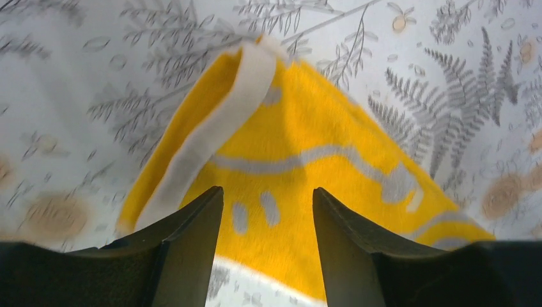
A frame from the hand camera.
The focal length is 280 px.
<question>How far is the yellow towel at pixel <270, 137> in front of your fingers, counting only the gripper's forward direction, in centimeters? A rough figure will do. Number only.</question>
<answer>3</answer>
